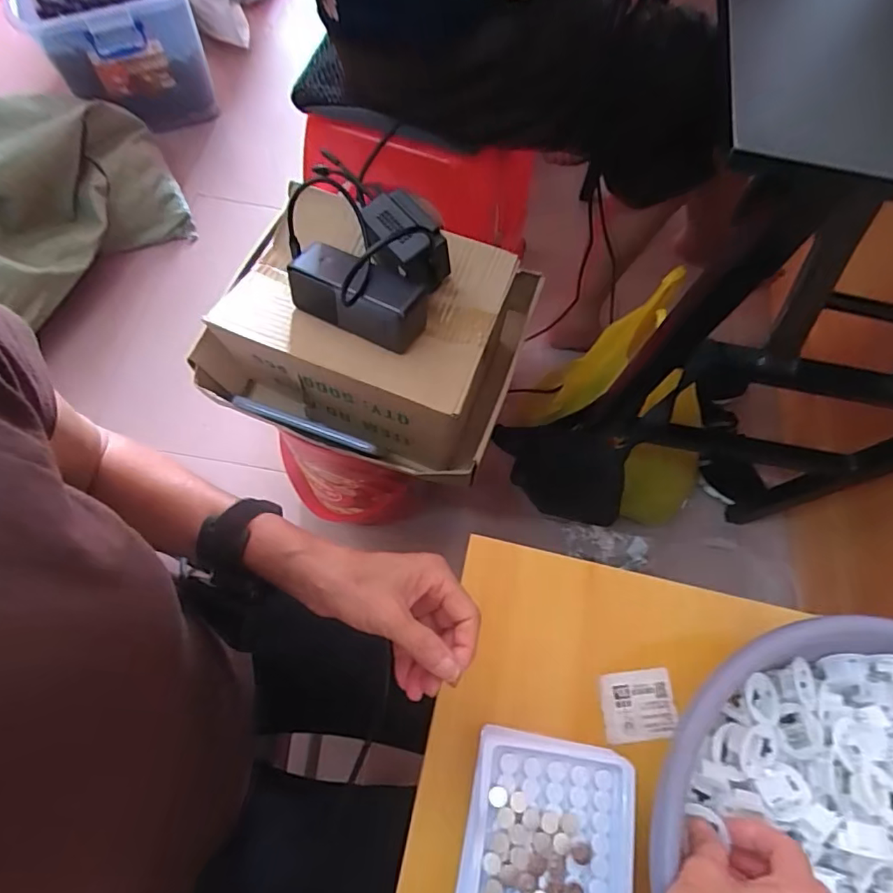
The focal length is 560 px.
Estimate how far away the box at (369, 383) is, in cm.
61.4
